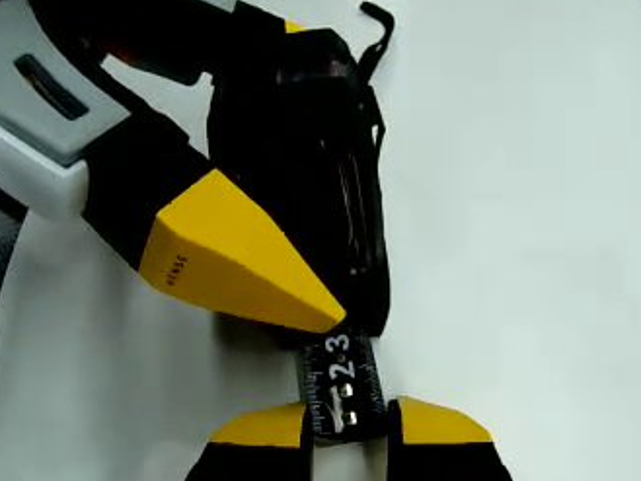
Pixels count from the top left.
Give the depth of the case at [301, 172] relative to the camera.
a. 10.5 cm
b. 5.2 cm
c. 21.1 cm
a

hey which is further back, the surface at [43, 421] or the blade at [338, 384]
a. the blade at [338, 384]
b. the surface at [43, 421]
b

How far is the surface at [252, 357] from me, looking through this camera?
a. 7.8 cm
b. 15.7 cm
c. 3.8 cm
b

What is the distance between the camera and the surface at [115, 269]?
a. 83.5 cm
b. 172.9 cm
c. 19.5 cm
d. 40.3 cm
c

